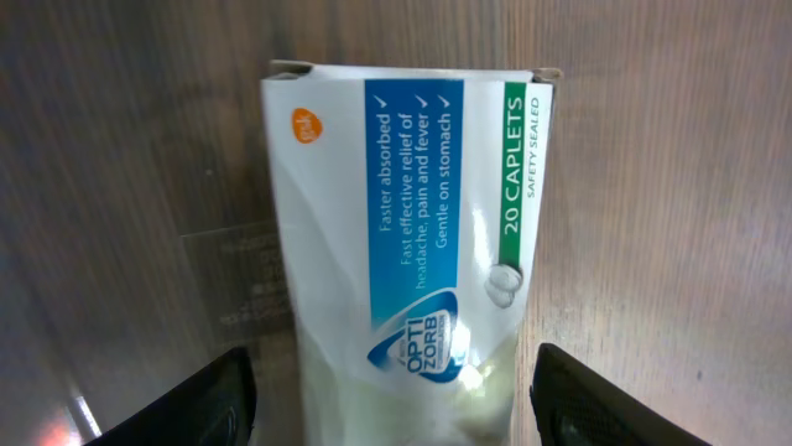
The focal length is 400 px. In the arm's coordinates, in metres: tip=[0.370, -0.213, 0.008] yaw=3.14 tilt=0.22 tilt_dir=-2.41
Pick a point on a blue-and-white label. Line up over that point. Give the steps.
Blue-and-white label: pixel (413, 105)
Where the gripper would land: (393, 365)
Offset right in the picture ≈ -0.001 m
Offset up in the picture ≈ 0.059 m
Picture right, in the arm's axes = (cos(yaw), sin(yaw)) = (cos(3.14), sin(3.14)) = (-1.000, 0.002)
Picture up, in the arm's axes = (-sin(yaw), cos(yaw)) = (-0.002, -1.000)
Move = offset right × picture right + offset up × picture up = -0.001 × (-1.000, 0.002) + 0.059 × (-0.002, -1.000) = (0.001, -0.059) m
Target = tip + move = (0.370, -0.213) + (0.001, -0.059) = (0.371, -0.272) m
Length of the move = √(0.001² + (-0.059)²) = 0.059 m
Lined up already (within 0.02 m)? 0.059 ≥ 0.02, so no
